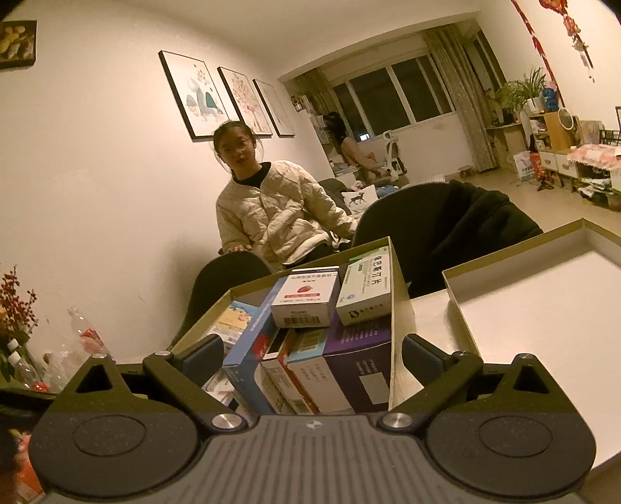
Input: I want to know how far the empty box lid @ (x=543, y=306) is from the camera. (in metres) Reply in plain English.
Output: The empty box lid @ (x=543, y=306) is at a depth of 0.240 m.
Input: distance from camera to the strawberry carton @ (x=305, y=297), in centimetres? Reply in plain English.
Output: The camera sees the strawberry carton @ (x=305, y=297) at a depth of 29.1 cm.
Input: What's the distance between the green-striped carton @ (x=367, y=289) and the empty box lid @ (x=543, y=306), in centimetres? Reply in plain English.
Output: Measured in 3D, the distance from the green-striped carton @ (x=367, y=289) to the empty box lid @ (x=543, y=306) is 20.5 cm.
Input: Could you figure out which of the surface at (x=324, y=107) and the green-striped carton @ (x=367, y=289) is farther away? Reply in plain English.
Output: Out of the surface at (x=324, y=107) and the green-striped carton @ (x=367, y=289), the one further from the camera is the surface at (x=324, y=107).
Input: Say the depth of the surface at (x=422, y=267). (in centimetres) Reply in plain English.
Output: The camera is separated from the surface at (x=422, y=267) by 71.7 cm.
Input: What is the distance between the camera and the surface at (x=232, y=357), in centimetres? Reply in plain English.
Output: The distance between the lens and the surface at (x=232, y=357) is 24.6 cm.
